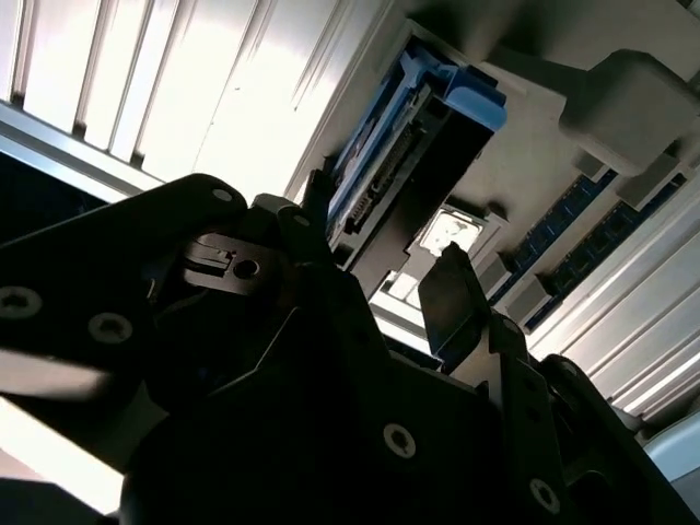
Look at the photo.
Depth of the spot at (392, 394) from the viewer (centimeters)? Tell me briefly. The spot at (392, 394) sits 7.2 centimetres from the camera.
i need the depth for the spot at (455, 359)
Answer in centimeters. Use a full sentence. From where the picture was taken, the spot at (455, 359) is about 12.5 centimetres away.
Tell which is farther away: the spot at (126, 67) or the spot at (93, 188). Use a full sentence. In terms of distance to the camera, between the spot at (126, 67) and the spot at (93, 188) the larger belongs to the spot at (93, 188).
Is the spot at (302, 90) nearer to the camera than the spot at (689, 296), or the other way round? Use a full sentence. Between the spot at (689, 296) and the spot at (302, 90), the one that comes first in depth is the spot at (302, 90).
